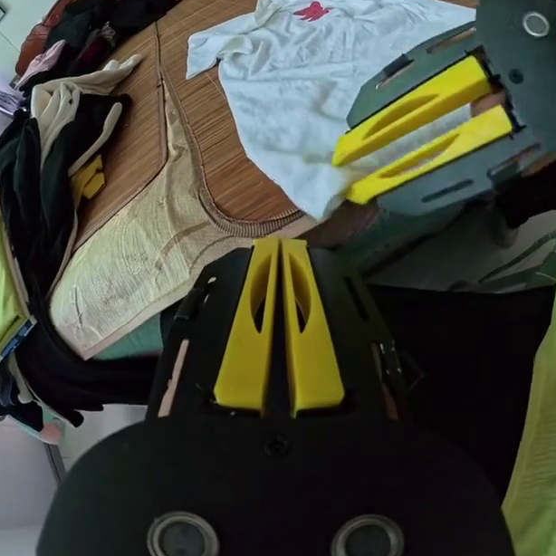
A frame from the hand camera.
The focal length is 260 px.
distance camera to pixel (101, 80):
49 cm
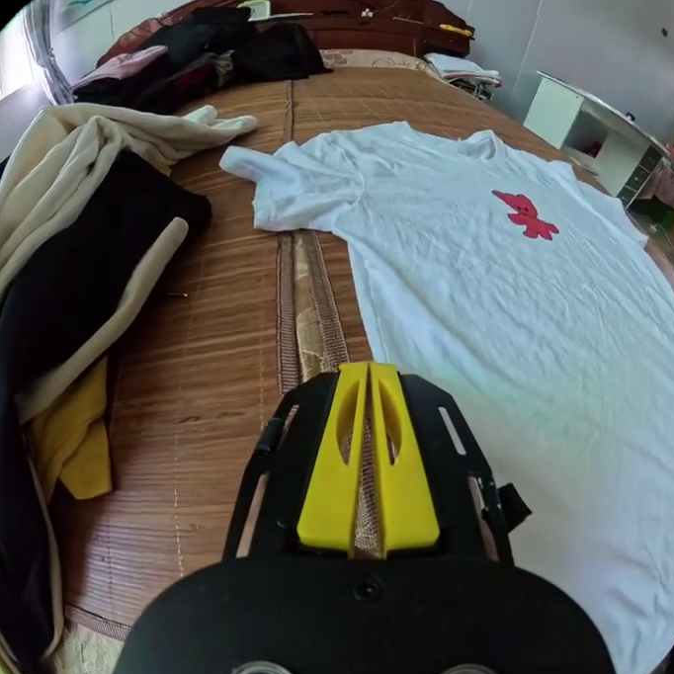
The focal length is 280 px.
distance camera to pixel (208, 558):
12 cm
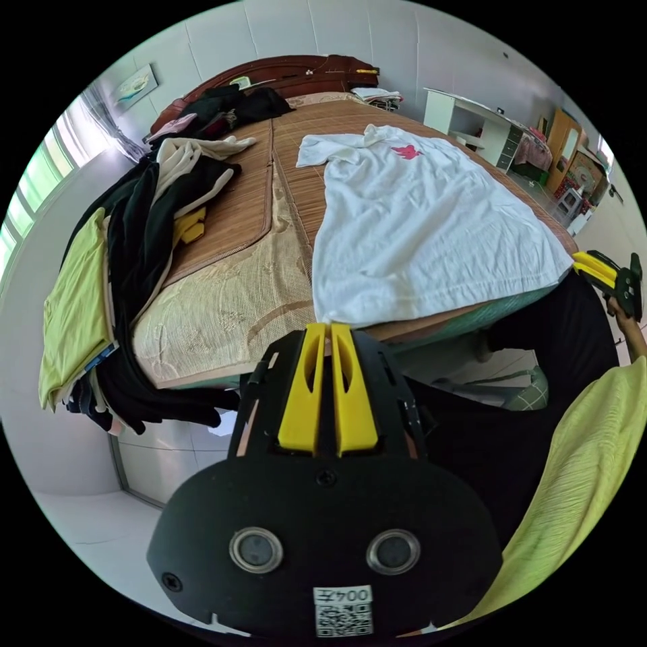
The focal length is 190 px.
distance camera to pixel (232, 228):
29 cm
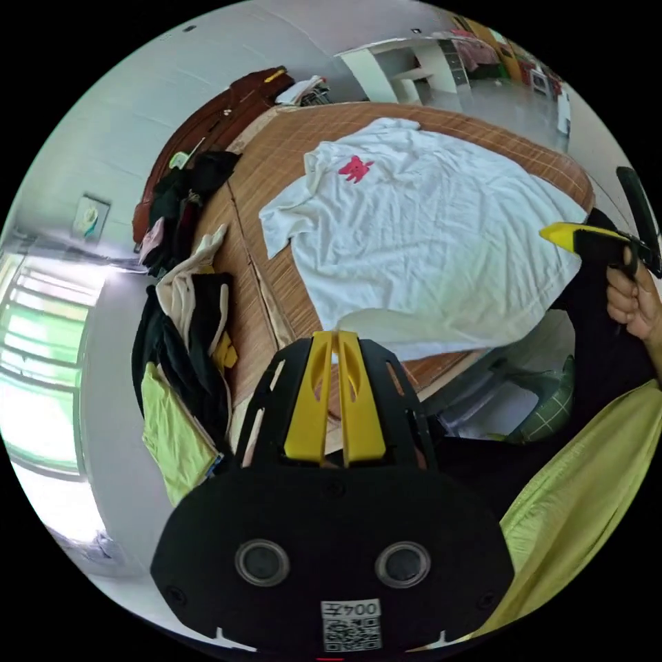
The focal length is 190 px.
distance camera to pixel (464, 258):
22 cm
